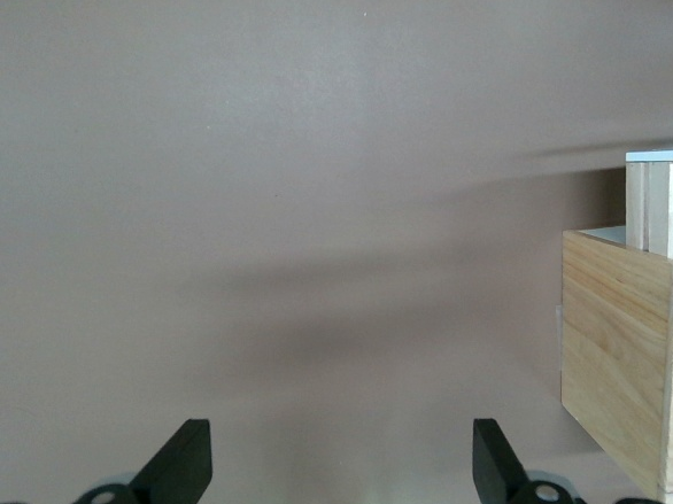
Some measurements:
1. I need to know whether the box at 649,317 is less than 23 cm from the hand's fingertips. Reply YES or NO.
NO
